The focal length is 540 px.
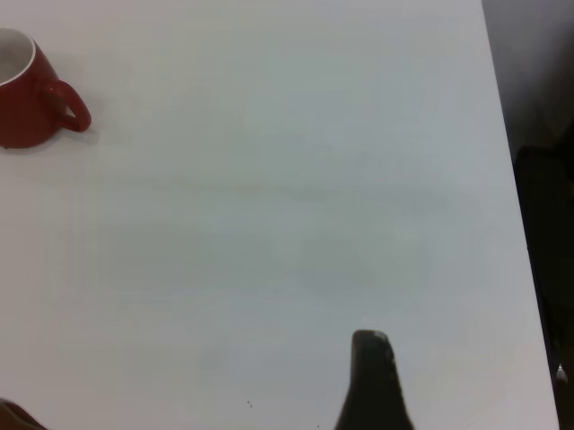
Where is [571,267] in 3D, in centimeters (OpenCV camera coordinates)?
(34.4, 5.7, 65.5)

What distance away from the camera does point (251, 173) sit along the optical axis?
21.56 inches

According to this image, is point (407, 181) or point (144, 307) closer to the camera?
point (144, 307)

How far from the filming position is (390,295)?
490mm

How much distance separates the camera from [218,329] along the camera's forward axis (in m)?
0.471

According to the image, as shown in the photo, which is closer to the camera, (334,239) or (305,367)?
(305,367)

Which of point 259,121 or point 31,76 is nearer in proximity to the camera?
point 31,76

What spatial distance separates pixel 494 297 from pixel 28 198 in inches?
17.45

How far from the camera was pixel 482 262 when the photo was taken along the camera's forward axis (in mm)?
509

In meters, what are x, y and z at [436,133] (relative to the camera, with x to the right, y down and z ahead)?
(0.163, -0.091, 0.578)

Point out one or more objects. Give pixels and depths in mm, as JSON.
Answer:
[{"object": "red cup", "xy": [27, 90], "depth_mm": 492}]

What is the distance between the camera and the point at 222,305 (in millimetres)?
481

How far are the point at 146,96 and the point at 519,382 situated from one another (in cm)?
45.5

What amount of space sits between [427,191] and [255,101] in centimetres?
20.6

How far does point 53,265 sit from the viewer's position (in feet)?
1.620

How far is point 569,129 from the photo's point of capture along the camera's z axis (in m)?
0.809

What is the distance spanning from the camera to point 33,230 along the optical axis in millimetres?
510

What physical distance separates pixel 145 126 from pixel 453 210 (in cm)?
32.4
